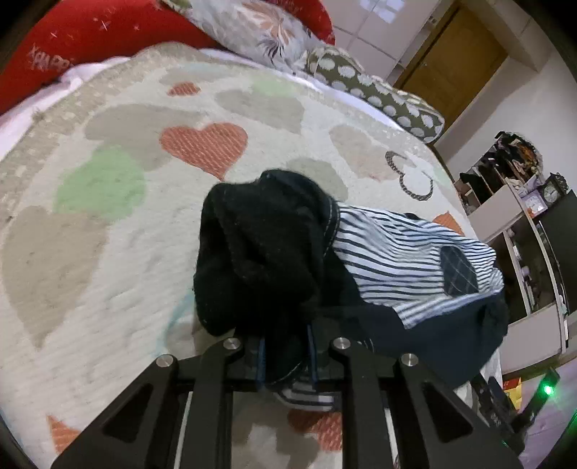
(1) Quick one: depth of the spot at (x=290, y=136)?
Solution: 24.9 cm
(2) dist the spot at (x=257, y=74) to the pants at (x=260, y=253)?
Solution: 40.2 cm
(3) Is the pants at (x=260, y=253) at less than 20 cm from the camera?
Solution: yes
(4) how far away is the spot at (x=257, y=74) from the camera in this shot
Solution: 32.9 cm
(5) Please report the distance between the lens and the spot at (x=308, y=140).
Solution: 25.8 cm
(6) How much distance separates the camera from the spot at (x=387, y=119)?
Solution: 45.4 cm
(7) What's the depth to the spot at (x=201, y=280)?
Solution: 10.2 cm
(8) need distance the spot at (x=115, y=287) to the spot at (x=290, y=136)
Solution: 24.0 cm
